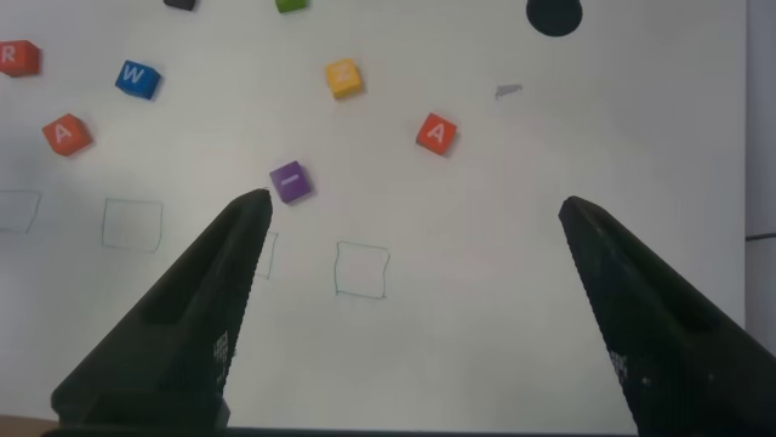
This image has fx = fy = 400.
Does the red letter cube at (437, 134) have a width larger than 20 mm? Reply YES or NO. YES
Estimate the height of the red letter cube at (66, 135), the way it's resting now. About 16 mm
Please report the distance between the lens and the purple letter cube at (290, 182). About 371 mm
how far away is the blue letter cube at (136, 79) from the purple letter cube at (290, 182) About 190 mm
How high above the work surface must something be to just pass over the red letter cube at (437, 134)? About 17 mm
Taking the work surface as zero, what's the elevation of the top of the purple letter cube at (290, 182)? About 17 mm
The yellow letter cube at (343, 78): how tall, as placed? About 18 mm
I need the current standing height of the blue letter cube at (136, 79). About 17 mm
